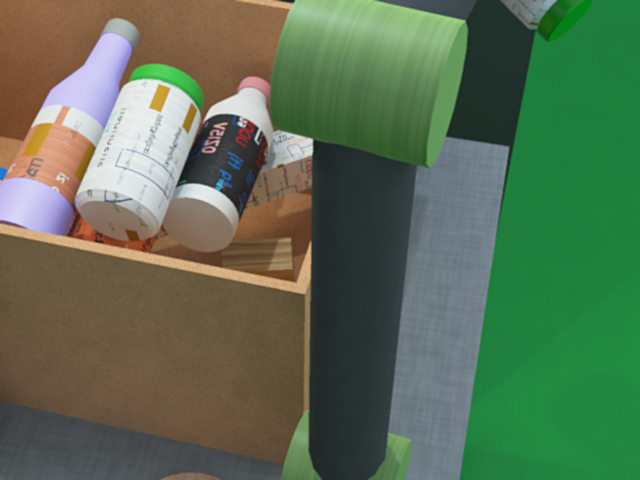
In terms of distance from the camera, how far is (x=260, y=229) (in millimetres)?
1106

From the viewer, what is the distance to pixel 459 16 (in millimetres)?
575

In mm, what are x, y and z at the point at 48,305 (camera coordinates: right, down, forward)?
(-198, 48, 858)

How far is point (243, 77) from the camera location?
1.046 meters

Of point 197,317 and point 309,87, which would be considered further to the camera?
point 197,317

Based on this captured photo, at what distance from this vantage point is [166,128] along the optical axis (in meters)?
0.879

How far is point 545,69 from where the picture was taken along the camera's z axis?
2.501m

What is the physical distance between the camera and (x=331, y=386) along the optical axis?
0.689 meters

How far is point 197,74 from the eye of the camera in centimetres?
105.7

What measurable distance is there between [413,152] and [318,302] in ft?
0.486

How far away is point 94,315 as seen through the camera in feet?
2.798

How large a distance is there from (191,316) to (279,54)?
34.4cm

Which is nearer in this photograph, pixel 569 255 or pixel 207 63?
pixel 207 63

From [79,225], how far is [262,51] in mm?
231

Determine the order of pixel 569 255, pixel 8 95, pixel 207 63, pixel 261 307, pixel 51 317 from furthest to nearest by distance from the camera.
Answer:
pixel 569 255
pixel 8 95
pixel 207 63
pixel 51 317
pixel 261 307

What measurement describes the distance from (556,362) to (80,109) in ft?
4.131

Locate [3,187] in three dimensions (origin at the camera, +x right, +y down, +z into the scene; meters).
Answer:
(-0.237, -0.039, 0.881)
